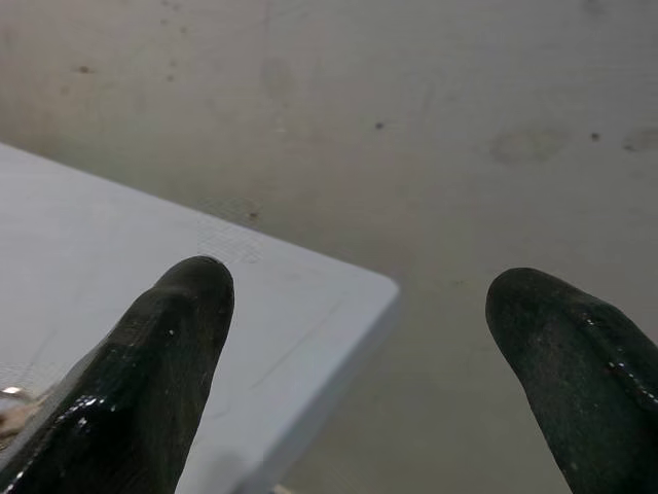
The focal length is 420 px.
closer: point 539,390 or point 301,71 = point 539,390
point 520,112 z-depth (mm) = 454
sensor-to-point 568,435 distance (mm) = 74
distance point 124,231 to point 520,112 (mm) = 434
